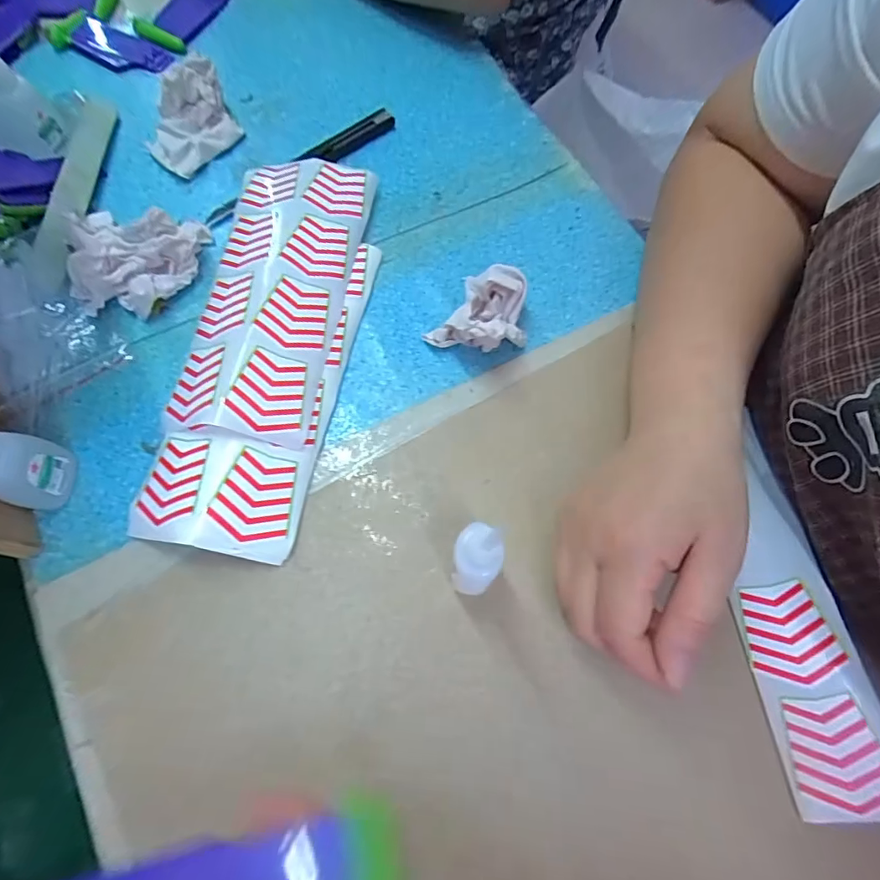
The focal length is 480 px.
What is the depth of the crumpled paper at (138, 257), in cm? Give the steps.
Endpoints: (68, 242), (212, 242)
Physical size ≈ 9.2 cm
Apparent size = 212 - 68 = 144 px
Distance = focal length * physical size / apparent size = 480 * 9.2 / 144 = 30.7 cm
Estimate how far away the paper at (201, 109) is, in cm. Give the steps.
Endpoints: (148, 149), (223, 93)
Physical size ≈ 6.9 cm
Apparent size = sqrt((223 - 148)^2 + (149 - 93)^2) = 94 px
Distance = focal length * physical size / apparent size = 480 * 6.9 / 94 = 35.2 cm
